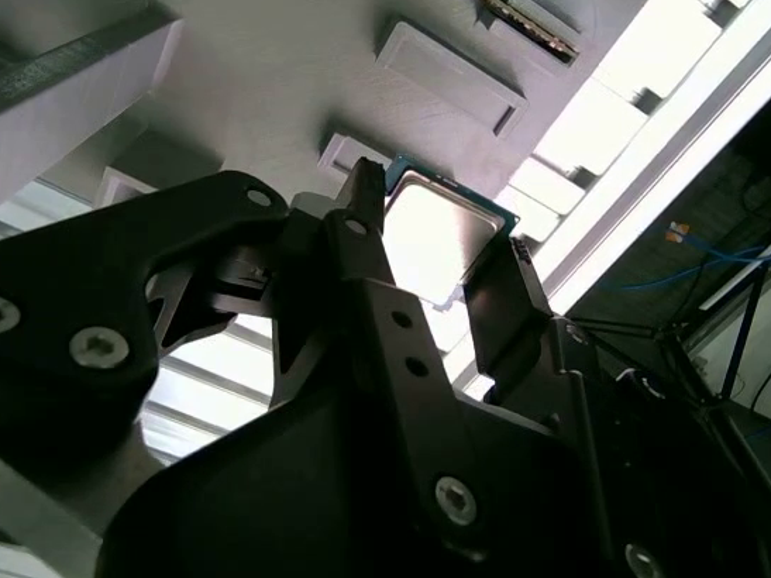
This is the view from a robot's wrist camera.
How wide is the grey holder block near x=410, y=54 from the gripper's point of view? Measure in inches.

About 0.6 in

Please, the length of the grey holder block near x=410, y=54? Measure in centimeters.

About 5.7 cm

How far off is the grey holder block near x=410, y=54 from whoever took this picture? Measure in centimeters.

About 20.0 cm

